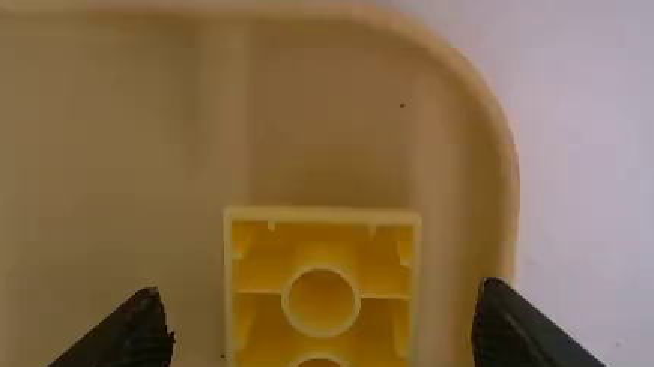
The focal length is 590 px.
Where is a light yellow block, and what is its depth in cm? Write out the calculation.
Pixel: (319, 277)
Opposite edges: (226, 331), (414, 331)
Size in the image = 414 − 226 = 188 px
Real size ≈ 3.1 cm
Depth = focal length × real size / size in the image = 590 × 3.1 / 188 = 9.7 cm
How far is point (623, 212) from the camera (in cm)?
11.7
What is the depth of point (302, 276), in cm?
9.8
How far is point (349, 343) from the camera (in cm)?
9.6
